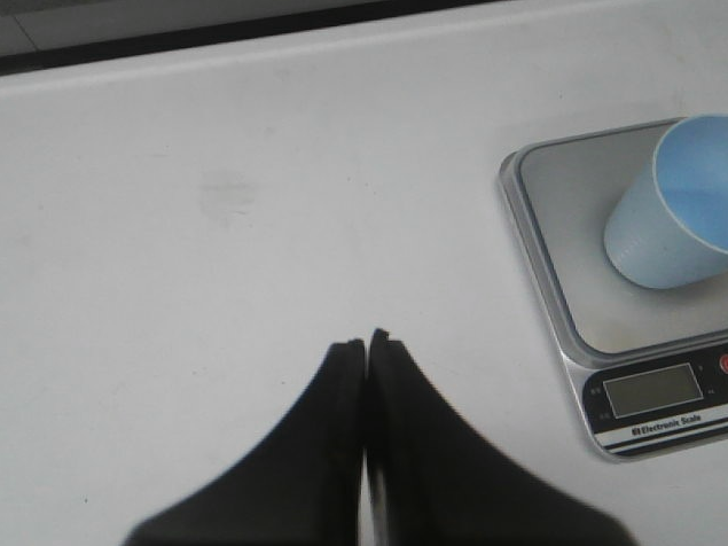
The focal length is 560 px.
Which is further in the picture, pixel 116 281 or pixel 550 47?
pixel 550 47

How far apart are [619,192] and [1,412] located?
397 millimetres

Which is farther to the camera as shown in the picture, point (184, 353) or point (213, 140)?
point (213, 140)

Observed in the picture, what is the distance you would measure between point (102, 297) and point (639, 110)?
15.78 inches

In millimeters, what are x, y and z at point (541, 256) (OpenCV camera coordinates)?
(107, -10, 340)

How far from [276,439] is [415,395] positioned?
0.026 metres

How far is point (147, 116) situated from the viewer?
409 millimetres

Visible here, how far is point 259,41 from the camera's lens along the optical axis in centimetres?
43.4

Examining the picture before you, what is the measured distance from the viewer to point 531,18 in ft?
1.471

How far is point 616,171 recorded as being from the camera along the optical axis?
357mm

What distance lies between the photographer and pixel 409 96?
421 millimetres

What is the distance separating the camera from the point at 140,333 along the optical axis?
1.167ft

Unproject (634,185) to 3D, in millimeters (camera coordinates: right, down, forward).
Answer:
(139, -45, 288)

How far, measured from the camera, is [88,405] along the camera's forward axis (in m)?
0.340

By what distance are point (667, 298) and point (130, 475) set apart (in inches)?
12.80

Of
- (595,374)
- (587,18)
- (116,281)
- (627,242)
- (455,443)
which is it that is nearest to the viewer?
(455,443)

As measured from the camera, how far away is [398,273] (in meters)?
0.372

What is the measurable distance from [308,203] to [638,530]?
279mm

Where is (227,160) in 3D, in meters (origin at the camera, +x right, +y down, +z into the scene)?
(-0.097, -0.081, 0.399)

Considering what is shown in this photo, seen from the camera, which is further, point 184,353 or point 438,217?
point 438,217

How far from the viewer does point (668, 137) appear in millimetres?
271

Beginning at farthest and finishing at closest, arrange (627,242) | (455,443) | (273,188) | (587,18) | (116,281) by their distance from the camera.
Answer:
(587,18)
(273,188)
(116,281)
(627,242)
(455,443)

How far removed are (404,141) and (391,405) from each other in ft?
1.107
